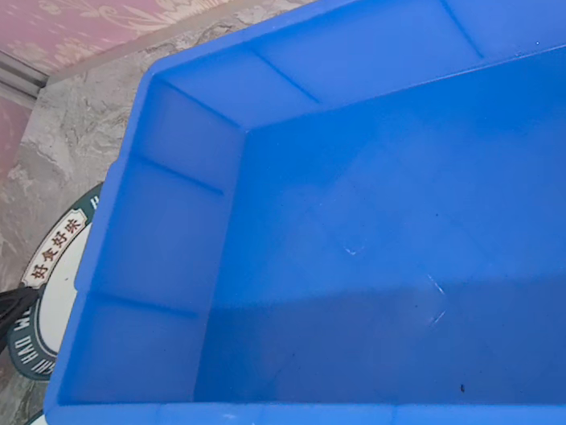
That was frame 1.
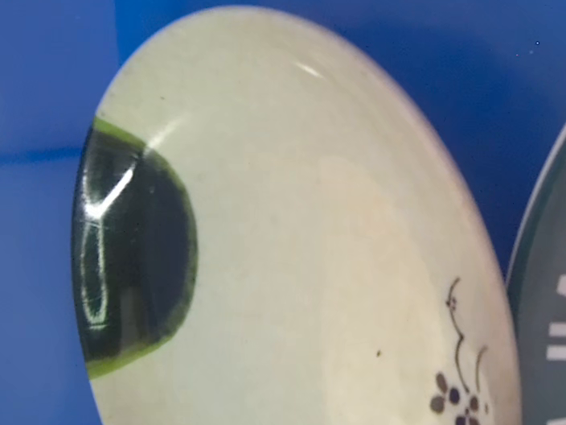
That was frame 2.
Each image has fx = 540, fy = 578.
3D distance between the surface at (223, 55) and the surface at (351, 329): 0.071 m
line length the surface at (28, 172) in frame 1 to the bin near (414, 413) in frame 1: 0.670 m
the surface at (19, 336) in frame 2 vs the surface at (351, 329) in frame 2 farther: the surface at (19, 336) in frame 2
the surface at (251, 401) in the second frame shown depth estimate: 0.176 m
